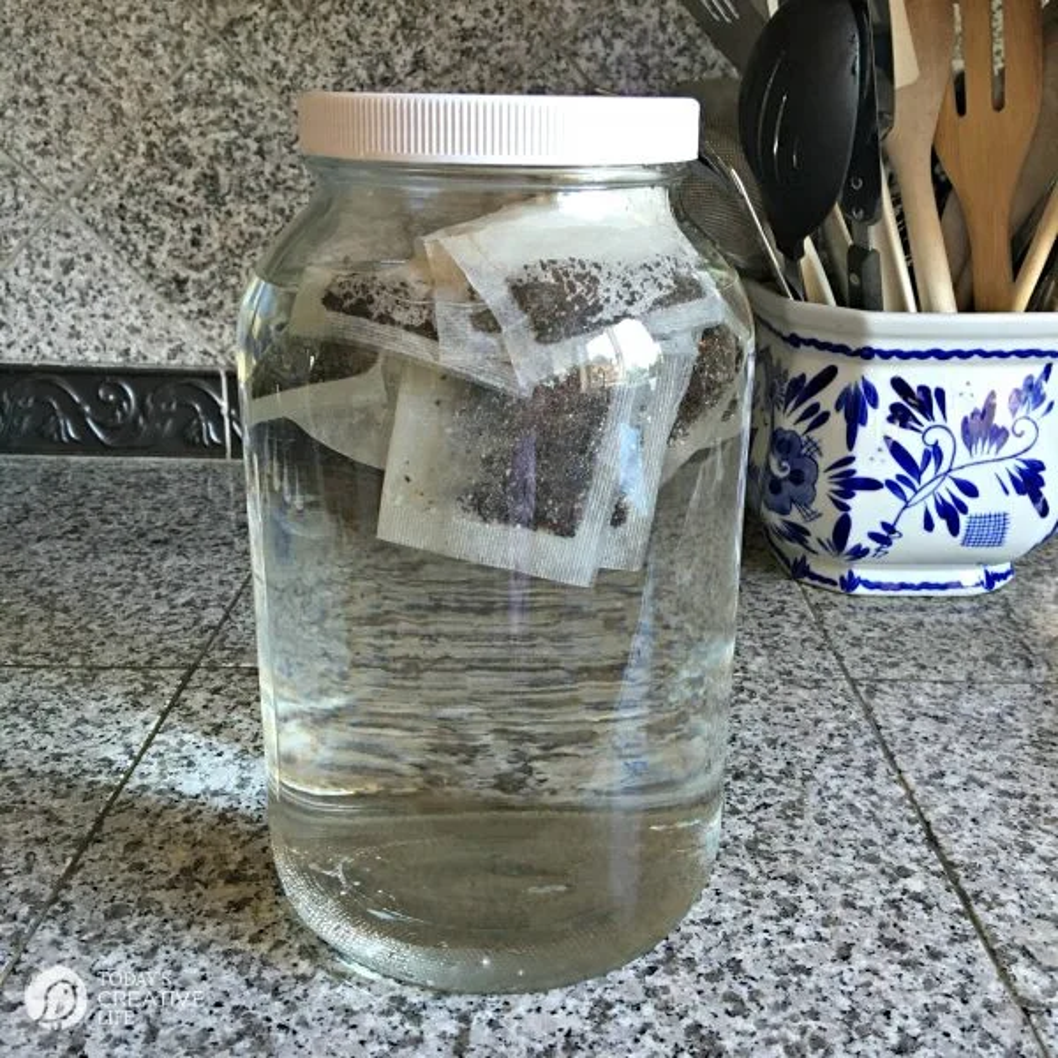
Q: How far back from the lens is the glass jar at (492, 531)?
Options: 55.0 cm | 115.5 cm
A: 55.0 cm
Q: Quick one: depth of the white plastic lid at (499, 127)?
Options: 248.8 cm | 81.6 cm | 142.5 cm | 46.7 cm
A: 46.7 cm
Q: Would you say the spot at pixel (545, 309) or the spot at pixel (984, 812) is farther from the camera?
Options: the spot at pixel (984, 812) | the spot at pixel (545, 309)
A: the spot at pixel (984, 812)
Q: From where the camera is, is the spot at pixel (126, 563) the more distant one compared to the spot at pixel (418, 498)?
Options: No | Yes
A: Yes
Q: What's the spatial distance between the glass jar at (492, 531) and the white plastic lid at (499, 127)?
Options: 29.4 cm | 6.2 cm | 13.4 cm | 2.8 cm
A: 13.4 cm
